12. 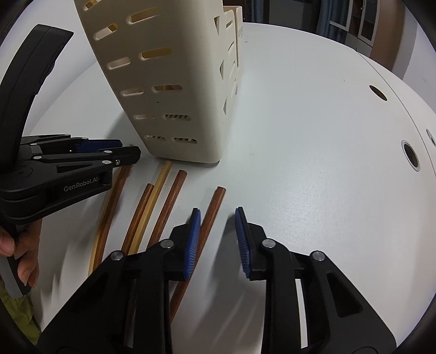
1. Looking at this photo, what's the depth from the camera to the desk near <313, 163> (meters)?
about 0.144 meters
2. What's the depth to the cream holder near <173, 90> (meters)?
about 0.084 meters
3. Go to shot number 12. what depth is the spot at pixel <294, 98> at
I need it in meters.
about 0.195 meters
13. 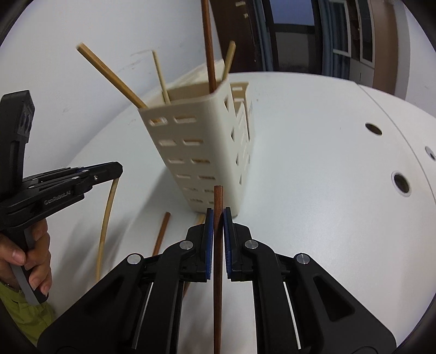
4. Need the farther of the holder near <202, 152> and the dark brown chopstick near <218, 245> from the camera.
the holder
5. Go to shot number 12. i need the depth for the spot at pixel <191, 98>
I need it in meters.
about 0.089 meters
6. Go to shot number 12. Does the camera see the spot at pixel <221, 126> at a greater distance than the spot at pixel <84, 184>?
yes
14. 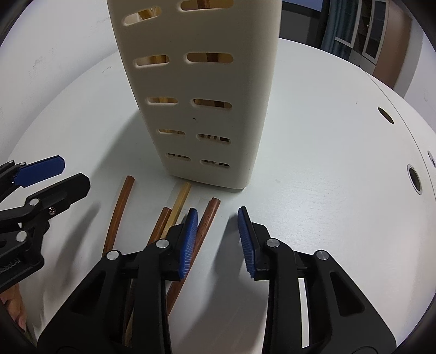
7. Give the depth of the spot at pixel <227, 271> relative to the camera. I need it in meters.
about 0.106 meters
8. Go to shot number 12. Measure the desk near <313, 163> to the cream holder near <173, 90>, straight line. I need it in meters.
about 0.137 meters
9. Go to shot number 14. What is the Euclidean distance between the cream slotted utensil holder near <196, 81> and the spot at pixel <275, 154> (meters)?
about 0.120 meters
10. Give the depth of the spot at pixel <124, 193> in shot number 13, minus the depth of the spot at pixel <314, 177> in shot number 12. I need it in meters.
0.162 meters
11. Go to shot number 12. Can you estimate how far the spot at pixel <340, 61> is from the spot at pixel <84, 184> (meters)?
about 0.570 meters
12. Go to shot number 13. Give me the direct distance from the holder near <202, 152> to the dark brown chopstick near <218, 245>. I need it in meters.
about 0.084 meters
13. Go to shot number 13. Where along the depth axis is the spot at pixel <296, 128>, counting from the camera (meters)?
about 0.335 meters
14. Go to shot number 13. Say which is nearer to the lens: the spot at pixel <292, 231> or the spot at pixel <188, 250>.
the spot at pixel <188, 250>
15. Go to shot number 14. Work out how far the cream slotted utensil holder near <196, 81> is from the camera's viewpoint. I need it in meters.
about 0.067 meters
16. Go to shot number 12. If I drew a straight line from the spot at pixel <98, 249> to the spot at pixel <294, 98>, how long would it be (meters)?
about 0.289 meters
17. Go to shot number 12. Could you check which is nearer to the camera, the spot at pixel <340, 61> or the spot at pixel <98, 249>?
the spot at pixel <98, 249>
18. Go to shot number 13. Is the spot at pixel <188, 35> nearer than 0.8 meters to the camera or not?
no
